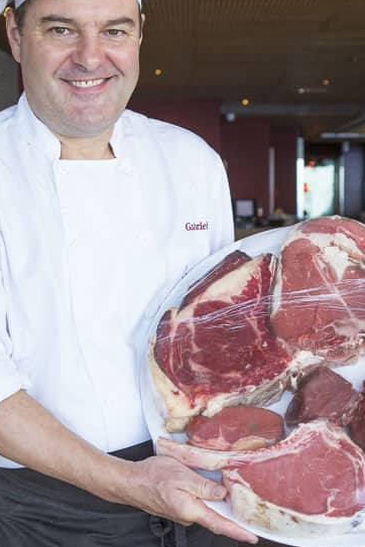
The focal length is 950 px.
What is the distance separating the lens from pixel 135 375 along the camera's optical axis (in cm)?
133

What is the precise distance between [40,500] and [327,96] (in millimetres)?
14363

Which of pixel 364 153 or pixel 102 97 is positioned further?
pixel 364 153

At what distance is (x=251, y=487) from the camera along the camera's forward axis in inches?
45.3

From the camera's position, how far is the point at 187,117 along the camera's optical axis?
15.5m

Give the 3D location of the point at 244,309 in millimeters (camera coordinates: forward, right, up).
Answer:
(1254, 82, -48)

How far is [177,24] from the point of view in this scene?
9.07 m

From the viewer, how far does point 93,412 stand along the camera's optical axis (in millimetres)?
1321

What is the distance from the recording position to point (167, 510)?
1.17 meters

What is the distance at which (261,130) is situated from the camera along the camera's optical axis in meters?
17.4

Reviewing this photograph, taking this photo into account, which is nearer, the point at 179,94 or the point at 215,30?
the point at 215,30

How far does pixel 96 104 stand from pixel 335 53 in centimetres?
987

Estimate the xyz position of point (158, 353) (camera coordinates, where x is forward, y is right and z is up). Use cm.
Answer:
(126, -3, -11)

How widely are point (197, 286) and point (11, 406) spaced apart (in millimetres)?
294

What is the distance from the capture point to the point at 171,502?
3.76 ft

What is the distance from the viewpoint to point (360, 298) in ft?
4.04

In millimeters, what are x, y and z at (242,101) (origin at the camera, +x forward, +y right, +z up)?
(15876, 992, 2826)

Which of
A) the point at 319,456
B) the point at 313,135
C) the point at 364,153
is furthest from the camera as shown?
the point at 364,153

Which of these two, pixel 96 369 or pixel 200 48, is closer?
pixel 96 369

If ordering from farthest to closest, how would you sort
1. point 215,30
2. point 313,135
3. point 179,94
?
point 313,135
point 179,94
point 215,30

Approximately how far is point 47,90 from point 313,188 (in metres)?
29.9

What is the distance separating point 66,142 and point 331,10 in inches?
293

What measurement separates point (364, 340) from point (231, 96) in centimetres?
1424
